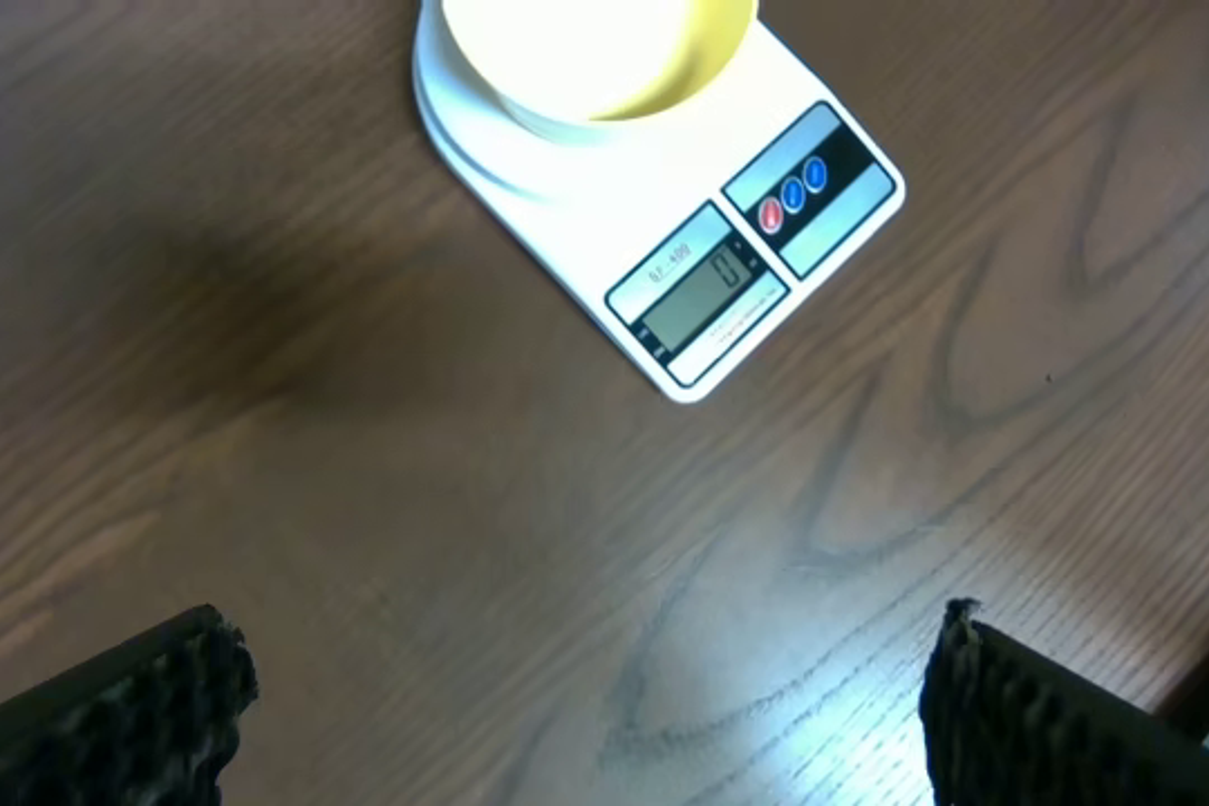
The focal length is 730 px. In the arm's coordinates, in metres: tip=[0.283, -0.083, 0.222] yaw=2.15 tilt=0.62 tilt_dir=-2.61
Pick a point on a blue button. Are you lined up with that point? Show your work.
Blue button: pixel (818, 175)
Spot straight below the gripper: (571, 562)
Error right in the picture: about 0.110 m
Error up in the picture: about 0.173 m
Picture right, in the arm's axes = (cos(yaw), sin(yaw)) = (cos(2.15), sin(2.15)) = (-0.547, 0.837)
Picture up, in the arm's axes = (-sin(yaw), cos(yaw)) = (-0.837, -0.547)
Move = error right * picture right + error up * picture up = 0.110 * (-0.547, 0.837) + 0.173 * (-0.837, -0.547) = (-0.205, -0.003) m
New position = tip + move = (0.283, -0.083) + (-0.205, -0.003) = (0.078, -0.086) m
Length of the move = sqrt((-0.205)^2 + (-0.003)^2) = 0.205 m
Lined up (within 0.02 m)? 0.205 >= 0.02, so no
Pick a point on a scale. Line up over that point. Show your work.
Scale: pixel (692, 220)
Spot straight below the gripper: (571, 562)
Error right in the picture: about 0.051 m
Error up in the picture: about 0.149 m
Picture right, in the arm's axes = (cos(yaw), sin(yaw)) = (cos(2.15), sin(2.15)) = (-0.547, 0.837)
Picture up, in the arm's axes = (-sin(yaw), cos(yaw)) = (-0.837, -0.547)
Move = error right * picture right + error up * picture up = 0.051 * (-0.547, 0.837) + 0.149 * (-0.837, -0.547) = (-0.153, -0.039) m
New position = tip + move = (0.283, -0.083) + (-0.153, -0.039) = (0.130, -0.122) m
Length of the move = sqrt((-0.153)^2 + (-0.039)^2) = 0.158 m
Lined up before moving (within 0.02 m)? 0.158 >= 0.02, so no
